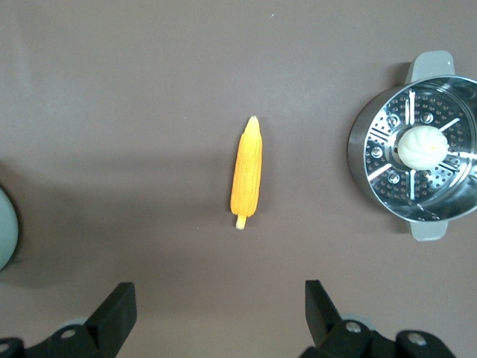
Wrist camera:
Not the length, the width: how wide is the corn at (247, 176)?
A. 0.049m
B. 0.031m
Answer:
A
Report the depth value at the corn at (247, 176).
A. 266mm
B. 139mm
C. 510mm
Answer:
C
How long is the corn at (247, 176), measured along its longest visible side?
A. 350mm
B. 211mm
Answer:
B
